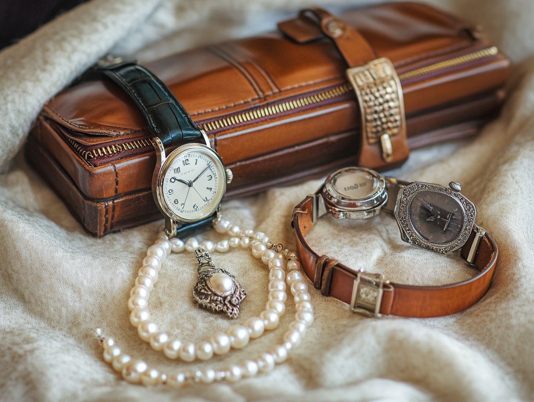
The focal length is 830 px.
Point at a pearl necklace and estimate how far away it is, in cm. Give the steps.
Pixel: (220, 338)
Edge pixels: (105, 358), (303, 278)
Size in the image = sqrt((303 - 105)**2 + (358 - 278)**2) = 214 px
Physical size ~ 9.2 cm
Distance from the camera = focal length * physical size / size in the image = 830 * 9.2 / 214 = 35.7 cm
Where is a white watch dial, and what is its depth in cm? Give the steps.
Pixel: (193, 184)
Edge pixels: (186, 220), (200, 146)
Size in the image = sqrt((200 - 186)**2 + (220 - 146)**2) = 75 px
Physical size ~ 3.5 cm
Distance from the camera = focal length * physical size / size in the image = 830 * 3.5 / 75 = 38.7 cm
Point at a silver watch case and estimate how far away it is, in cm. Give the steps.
Pixel: (412, 231)
Edge pixels: (395, 205), (471, 229)
Size in the image = sqrt((471 - 395)**2 + (229 - 205)**2) = 80 px
Physical size ~ 3.7 cm
Distance from the camera = focal length * physical size / size in the image = 830 * 3.7 / 80 = 38.4 cm
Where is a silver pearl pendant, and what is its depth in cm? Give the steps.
Pixel: (216, 287)
Edge pixels: (195, 250), (236, 317)
Size in the image = sqrt((236 - 195)**2 + (317 - 250)**2) = 79 px
Physical size ~ 3.5 cm
Distance from the camera = focal length * physical size / size in the image = 830 * 3.5 / 79 = 36.8 cm
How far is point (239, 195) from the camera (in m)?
0.43
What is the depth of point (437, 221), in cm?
38.6
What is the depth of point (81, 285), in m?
0.37
